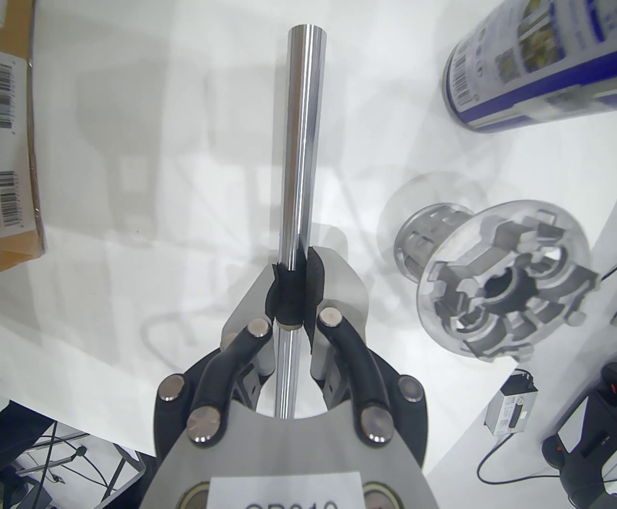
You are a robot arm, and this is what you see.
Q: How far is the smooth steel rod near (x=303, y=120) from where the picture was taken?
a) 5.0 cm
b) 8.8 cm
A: b)
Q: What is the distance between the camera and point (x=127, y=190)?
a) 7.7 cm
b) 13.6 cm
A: b)
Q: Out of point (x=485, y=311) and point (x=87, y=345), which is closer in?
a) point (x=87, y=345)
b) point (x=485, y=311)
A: b)
